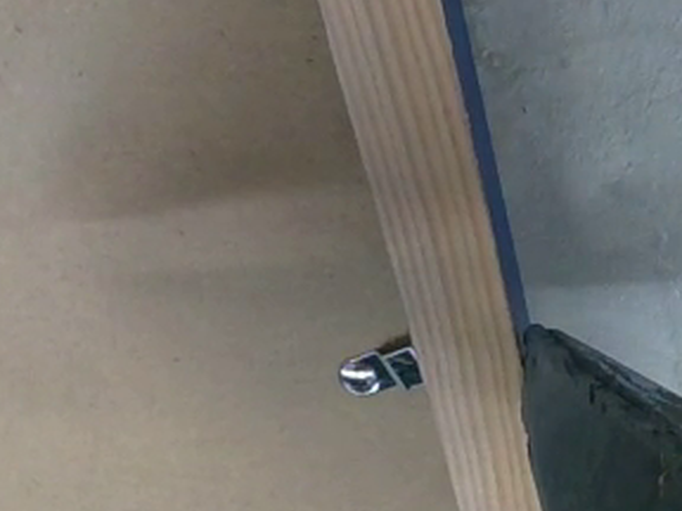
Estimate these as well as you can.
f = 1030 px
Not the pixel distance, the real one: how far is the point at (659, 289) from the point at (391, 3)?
Around 6.4 centimeters
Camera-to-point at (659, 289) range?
Around 16.5 centimeters
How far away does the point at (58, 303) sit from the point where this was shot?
Around 18.7 centimeters
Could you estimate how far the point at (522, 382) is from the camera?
Around 15.6 centimeters
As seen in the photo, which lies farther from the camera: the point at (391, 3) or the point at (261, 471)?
The point at (261, 471)
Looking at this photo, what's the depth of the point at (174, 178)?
Around 16.8 centimeters
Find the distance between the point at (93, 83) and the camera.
Around 16.0 centimeters
